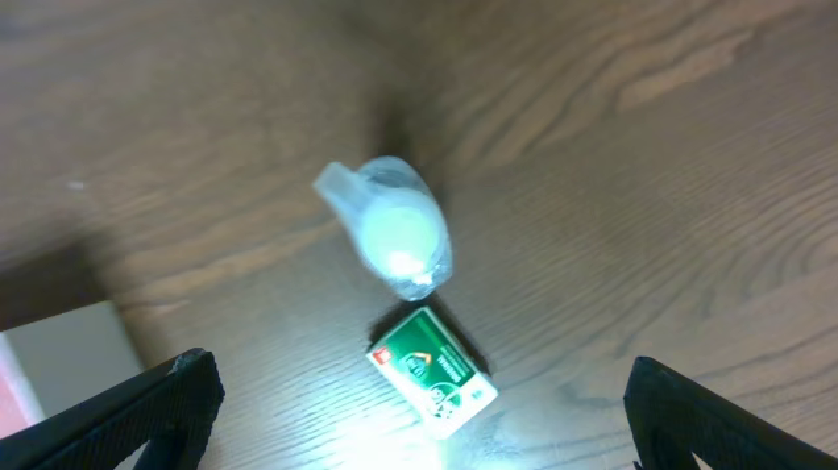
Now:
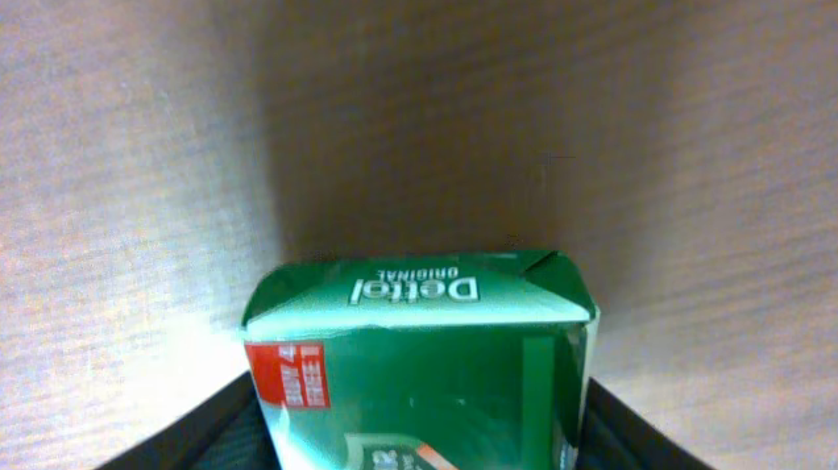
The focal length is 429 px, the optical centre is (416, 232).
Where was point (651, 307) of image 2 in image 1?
[489, 338]
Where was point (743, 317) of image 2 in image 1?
[515, 337]
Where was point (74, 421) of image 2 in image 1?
[325, 413]
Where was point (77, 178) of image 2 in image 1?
[337, 330]
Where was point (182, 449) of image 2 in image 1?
on the gripper
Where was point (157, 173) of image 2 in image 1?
[358, 325]
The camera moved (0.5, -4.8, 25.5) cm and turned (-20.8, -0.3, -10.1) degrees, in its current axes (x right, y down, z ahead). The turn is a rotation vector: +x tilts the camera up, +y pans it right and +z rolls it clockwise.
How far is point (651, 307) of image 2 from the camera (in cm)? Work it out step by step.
Same point in image 1: (489, 338)
Lens distortion: small
Corrected for the turn = (489, 338) rotated by (20.8, 0.3, 10.1) degrees = (484, 192)
Disparity in x = 484 - 651 = -167 px
Pixels from centre = 484 - 416 = 68 px
Depth = (focal length * move right - pixels from centre * move ahead) / disparity = (429 * 0.5 - 68 * 25.5) / (-167) = (214.5 - 1734) / (-167) = -1519.5 / (-167) = 9.1 cm
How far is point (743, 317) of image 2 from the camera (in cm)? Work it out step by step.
Same point in image 1: (515, 337)
Lens distortion: small
Corrected for the turn = (515, 337) rotated by (20.8, 0.3, 10.1) degrees = (509, 195)
Disparity in x = 509 - 743 = -234 px
Pixels from centre = 509 - 416 = 93 px
Depth = (focal length * move right - pixels from centre * move ahead) / disparity = (429 * 0.5 - 93 * 25.5) / (-234) = (214.5 - 2371.5) / (-234) = -2157 / (-234) = 9.2 cm
